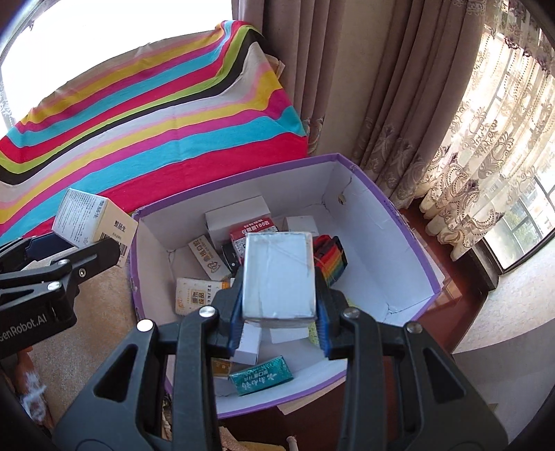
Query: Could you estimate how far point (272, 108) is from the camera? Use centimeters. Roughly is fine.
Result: 36
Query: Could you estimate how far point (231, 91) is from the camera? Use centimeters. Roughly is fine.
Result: 41
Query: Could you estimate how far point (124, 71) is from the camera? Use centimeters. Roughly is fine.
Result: 40
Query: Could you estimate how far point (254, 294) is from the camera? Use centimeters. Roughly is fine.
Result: 9
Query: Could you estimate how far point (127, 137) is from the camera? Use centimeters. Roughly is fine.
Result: 32
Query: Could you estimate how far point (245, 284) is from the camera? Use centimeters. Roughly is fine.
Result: 9
